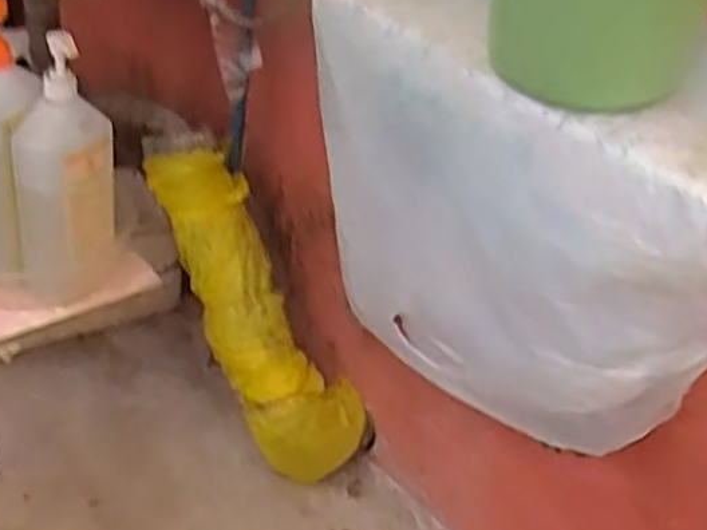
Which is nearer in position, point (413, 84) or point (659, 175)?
point (659, 175)

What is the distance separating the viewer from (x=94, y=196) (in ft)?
2.64

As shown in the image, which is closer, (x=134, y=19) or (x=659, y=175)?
(x=659, y=175)

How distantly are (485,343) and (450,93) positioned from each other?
0.662 ft

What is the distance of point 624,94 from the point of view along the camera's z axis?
537mm

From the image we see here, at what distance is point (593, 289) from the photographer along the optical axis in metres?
0.55

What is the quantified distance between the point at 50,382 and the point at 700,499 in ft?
2.50

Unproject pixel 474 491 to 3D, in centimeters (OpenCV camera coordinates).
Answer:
(13.2, 24.9, 91.4)

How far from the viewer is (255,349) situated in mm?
915

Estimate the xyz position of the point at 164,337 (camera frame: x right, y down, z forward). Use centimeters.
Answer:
(-25.5, 9.8, 110.9)

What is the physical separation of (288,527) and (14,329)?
1.197 ft

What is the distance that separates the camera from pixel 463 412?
2.976ft

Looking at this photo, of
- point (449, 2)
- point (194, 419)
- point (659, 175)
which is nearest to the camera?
point (659, 175)

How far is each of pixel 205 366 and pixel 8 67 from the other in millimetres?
461

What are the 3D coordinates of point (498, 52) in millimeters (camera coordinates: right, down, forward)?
(95, -139, 552)

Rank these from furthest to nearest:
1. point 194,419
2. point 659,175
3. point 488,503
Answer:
point 194,419 > point 488,503 > point 659,175

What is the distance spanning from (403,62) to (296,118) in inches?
10.73

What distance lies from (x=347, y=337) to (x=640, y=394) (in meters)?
0.44

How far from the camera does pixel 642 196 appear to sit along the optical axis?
0.49 meters

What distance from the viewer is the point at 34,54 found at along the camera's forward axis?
89.1 cm

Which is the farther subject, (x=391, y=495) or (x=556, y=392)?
(x=391, y=495)

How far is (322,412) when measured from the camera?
3.091 feet

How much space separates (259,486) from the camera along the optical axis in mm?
960
